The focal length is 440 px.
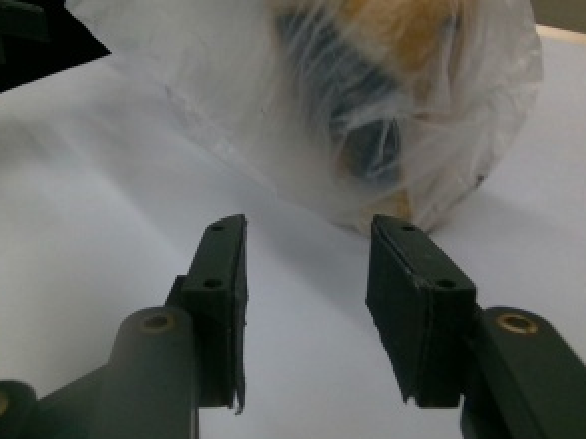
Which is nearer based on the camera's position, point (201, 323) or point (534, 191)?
point (201, 323)

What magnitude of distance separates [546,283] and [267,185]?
0.541ft

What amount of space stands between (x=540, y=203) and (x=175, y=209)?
224 millimetres

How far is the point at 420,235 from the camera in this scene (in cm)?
9.2

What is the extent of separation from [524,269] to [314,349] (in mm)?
114

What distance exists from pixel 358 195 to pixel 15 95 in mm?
443

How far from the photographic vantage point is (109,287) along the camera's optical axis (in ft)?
0.807

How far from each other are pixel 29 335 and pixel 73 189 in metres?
0.131

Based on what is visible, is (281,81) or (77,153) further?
(77,153)

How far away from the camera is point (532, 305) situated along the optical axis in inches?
8.23

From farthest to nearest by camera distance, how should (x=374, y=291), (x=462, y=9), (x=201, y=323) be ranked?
(x=462, y=9), (x=374, y=291), (x=201, y=323)

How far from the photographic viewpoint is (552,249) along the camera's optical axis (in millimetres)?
232

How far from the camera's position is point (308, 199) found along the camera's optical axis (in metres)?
0.259

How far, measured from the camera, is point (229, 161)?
31.6 cm

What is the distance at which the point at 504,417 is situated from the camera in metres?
0.057

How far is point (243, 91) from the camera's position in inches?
10.26

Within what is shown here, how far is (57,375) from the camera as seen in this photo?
20.7cm

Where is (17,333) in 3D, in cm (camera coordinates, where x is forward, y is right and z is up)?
(22.9, -15.1, -6.3)

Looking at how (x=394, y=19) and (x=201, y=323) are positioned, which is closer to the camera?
(x=201, y=323)

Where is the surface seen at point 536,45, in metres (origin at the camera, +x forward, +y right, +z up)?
(0.207, 0.112, 0.081)

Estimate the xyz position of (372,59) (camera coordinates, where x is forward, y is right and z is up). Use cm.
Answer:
(18.2, 3.2, 6.6)

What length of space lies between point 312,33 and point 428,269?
15.6cm

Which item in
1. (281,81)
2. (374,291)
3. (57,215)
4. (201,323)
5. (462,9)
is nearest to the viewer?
(201,323)
